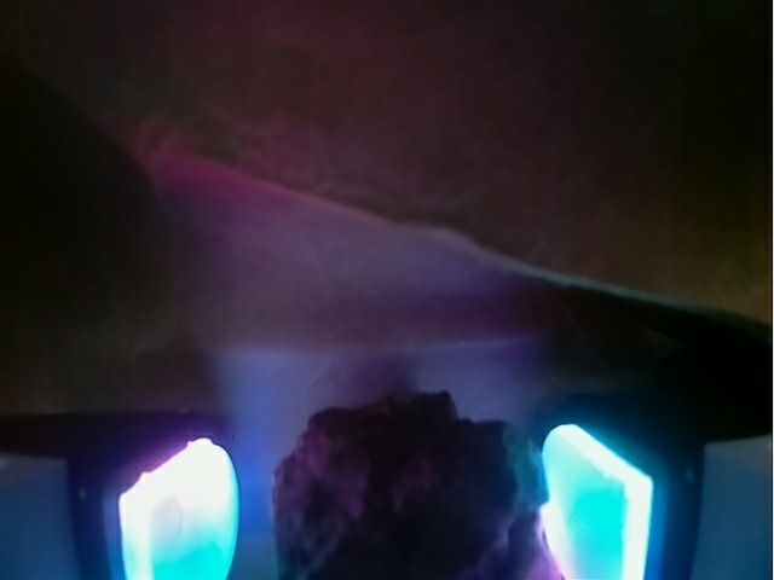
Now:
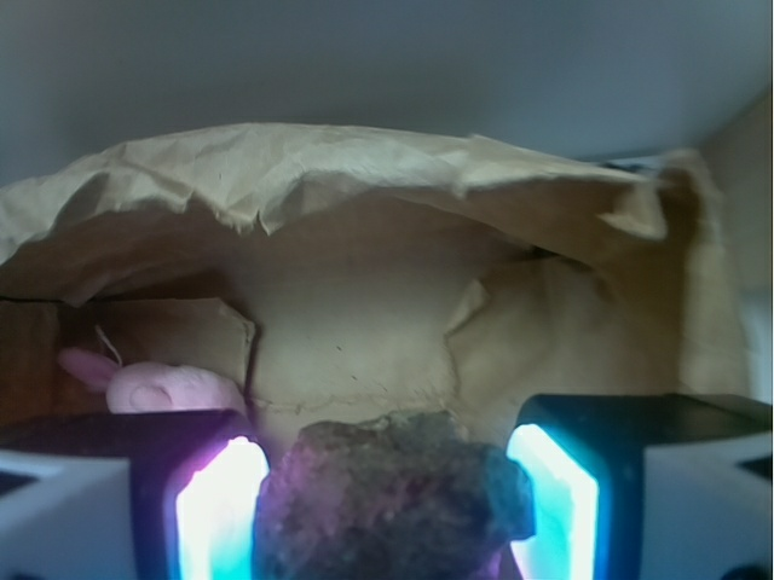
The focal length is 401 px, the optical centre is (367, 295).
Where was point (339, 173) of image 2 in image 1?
moved
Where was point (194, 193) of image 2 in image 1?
moved
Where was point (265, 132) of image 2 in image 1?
moved
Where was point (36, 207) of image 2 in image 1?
out of view
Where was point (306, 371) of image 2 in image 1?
out of view
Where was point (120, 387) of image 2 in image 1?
out of view
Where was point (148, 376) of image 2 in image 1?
out of view
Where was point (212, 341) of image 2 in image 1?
out of view
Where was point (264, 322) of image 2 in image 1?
out of view
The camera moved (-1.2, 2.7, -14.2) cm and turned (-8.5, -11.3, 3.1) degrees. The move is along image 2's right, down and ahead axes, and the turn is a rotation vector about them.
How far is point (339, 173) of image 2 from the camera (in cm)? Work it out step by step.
Match in image 1: it moved, so can't triangulate
Estimated depth ~ 9.5 cm
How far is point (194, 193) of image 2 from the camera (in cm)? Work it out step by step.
Match in image 1: it moved, so can't triangulate
Estimated depth ~ 9.8 cm
